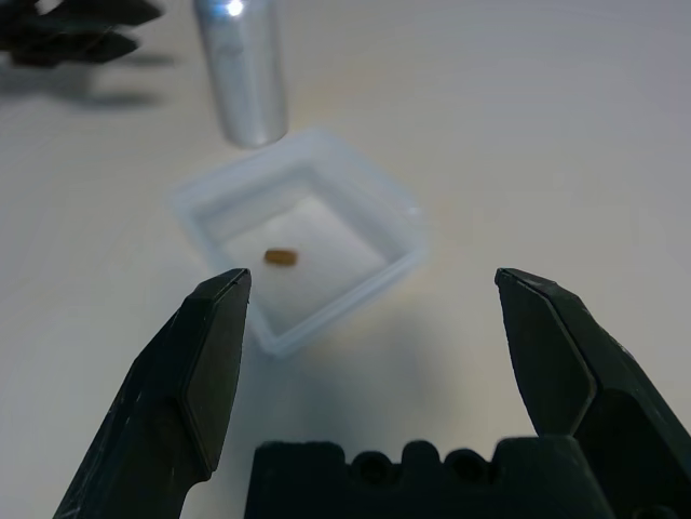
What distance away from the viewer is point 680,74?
0.41 meters

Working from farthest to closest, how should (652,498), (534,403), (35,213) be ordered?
1. (35,213)
2. (534,403)
3. (652,498)

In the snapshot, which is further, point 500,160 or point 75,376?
point 500,160

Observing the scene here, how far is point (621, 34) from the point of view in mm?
476

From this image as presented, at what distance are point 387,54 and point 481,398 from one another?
1.226ft

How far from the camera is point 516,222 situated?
28.1 centimetres

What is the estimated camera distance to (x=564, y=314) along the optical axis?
0.09 m

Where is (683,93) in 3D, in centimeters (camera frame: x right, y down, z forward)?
(31.9, -15.1, 38.5)

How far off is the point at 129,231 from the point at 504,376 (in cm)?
24.6

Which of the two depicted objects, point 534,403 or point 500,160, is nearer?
point 534,403

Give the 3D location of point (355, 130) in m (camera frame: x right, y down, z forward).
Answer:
(0.016, -0.107, 0.355)

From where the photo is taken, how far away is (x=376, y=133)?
0.35 meters

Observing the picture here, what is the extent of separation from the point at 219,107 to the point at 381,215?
16.7 cm

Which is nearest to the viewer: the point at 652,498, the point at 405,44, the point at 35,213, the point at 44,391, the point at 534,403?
the point at 652,498

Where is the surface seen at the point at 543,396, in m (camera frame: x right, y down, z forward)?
(0.046, 0.031, 0.094)

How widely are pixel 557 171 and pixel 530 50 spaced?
0.703 feet

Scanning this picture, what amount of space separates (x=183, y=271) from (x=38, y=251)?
0.330 feet

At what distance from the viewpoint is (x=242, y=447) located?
0.628 feet

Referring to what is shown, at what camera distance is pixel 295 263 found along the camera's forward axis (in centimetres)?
25.7

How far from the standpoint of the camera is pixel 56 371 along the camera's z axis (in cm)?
21.7

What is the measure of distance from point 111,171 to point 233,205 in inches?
4.46

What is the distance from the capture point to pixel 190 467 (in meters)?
0.08

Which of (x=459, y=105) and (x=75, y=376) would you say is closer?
(x=75, y=376)
